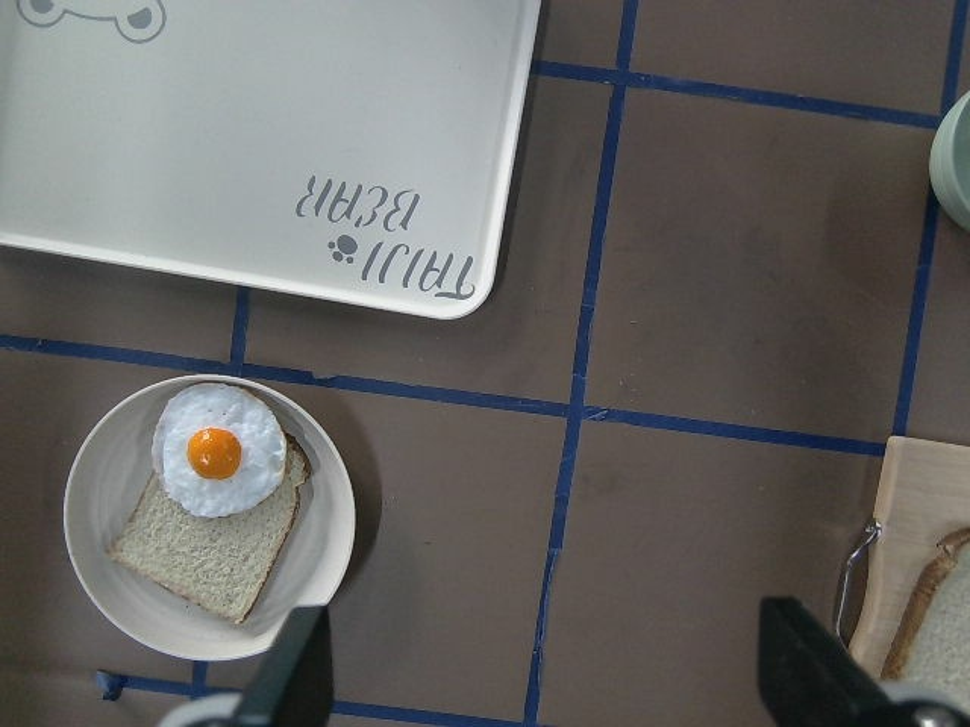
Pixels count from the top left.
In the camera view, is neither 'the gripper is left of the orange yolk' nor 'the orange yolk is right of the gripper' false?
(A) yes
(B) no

(B)

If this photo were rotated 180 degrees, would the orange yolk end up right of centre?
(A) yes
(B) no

(A)

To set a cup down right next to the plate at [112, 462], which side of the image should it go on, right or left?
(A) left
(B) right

(A)

